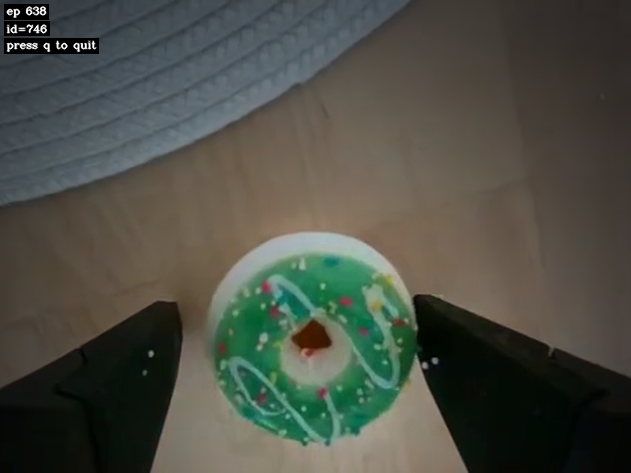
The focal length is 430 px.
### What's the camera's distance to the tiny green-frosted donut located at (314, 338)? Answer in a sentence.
It's 92 millimeters away.

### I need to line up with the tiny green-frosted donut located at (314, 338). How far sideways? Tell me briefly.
Estimate: 2 millimeters to the right.

